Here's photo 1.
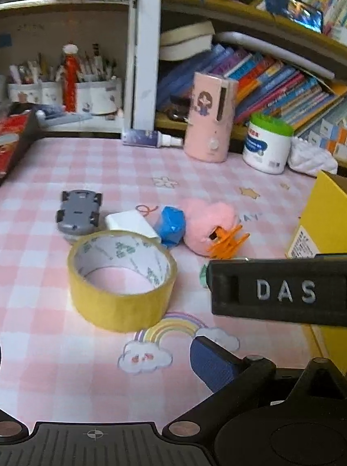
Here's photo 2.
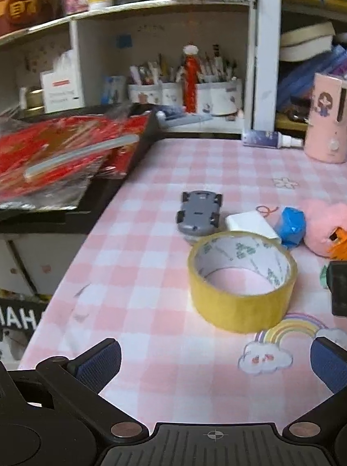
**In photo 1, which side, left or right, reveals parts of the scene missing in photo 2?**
Right.

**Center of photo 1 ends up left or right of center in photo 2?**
Right.

